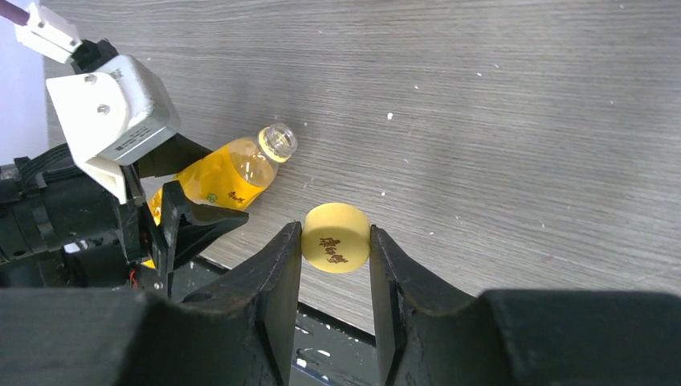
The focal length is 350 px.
Question: From where the camera stands, is the surface at column 248, row 195 or the surface at column 535, row 254 closer?
Answer: the surface at column 535, row 254

Question: Seen from the camera, which is farther off, the surface at column 371, row 184 or the surface at column 520, row 127?
Answer: the surface at column 371, row 184

Question: Give me the range from the camera to the surface at column 292, row 47. A rough figure will do.
Answer: about 0.31 m

Question: What's the range from the camera to the surface at column 429, row 168? A rough figure will do.
Answer: about 0.26 m

Question: Measure the surface at column 448, row 230 to the surface at column 292, row 47, straight line. A rough figure will do.
Answer: about 0.21 m

Question: Give the 3D distance separating the surface at column 248, row 195 and the surface at column 535, row 254. A rough figure will do.
Answer: about 0.22 m

